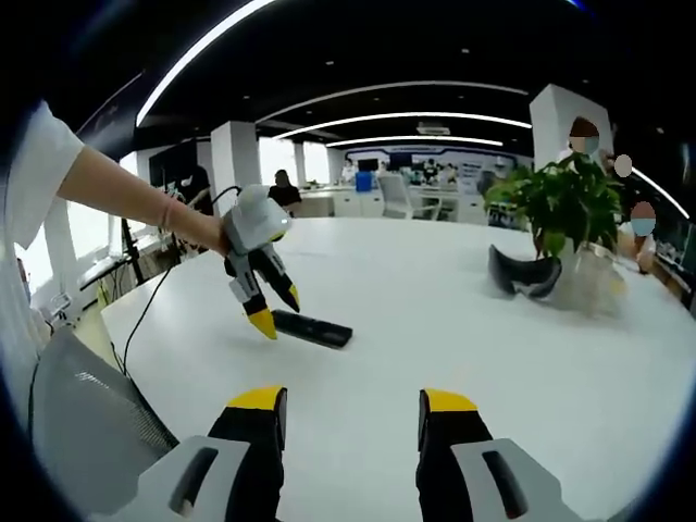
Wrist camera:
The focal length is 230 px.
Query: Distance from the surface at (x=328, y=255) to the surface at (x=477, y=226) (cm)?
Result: ~73.3 cm
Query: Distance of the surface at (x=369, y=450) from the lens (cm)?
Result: 16.7 cm from the camera.
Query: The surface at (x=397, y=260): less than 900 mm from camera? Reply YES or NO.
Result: YES
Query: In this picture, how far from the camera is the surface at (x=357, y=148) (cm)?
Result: Maybe 493.2 cm.
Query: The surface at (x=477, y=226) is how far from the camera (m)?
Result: The depth is 0.936 m.
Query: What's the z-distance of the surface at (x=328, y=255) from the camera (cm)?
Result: Roughly 66.2 cm.
